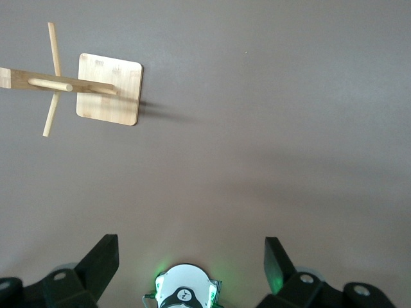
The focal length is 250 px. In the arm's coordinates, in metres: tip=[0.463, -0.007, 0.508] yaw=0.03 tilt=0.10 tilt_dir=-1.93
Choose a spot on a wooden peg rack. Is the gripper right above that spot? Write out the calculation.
Wooden peg rack: at (77, 86)
Going straight down, the gripper lands at: (211, 144)
Gap right in the image: about -0.243 m
Gap up in the image: about 0.141 m
Image right, in the arm's axes = (cos(yaw), sin(yaw)) = (cos(0.03), sin(0.03)) = (1.000, 0.030)
Image up, in the arm's axes = (-sin(yaw), cos(yaw)) = (-0.030, 1.000)
Move = gap right * image right + gap up * image up = -0.243 * (1.000, 0.030) + 0.141 * (-0.030, 1.000) = (-0.247, 0.134) m
Target = tip + move = (0.463, -0.007) + (-0.247, 0.134) = (0.216, 0.127) m
Distance to move = sqrt((-0.247)^2 + 0.134^2) = 0.281 m
Lined up (within 0.02 m)? 0.281 >= 0.02, so no
